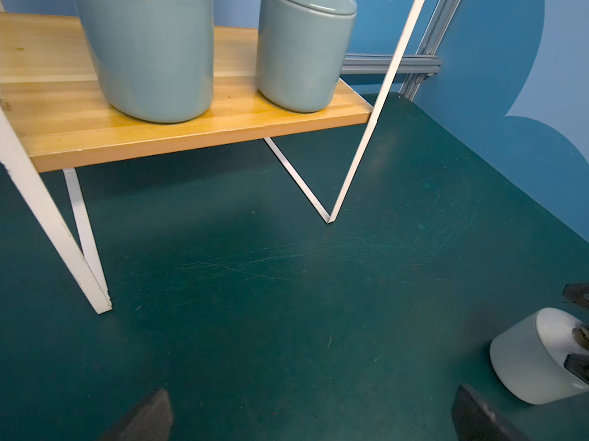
(1) How should the TCP move, along its own three axes, to reach the grey-blue tea canister seen at (144,1)? [mm] Roughly is fine.
Solution: Left by 86 mm, then up by 120 mm, then forward by 119 mm.
(2) What distance along the pointing axis separates the jaws from the white canister seen at (529,350)? [mm] Roughly is fine.
Solution: 140 mm.
(3) Before grasping the white canister seen at (529,350), should you move the gripper right?
Solution: Yes.
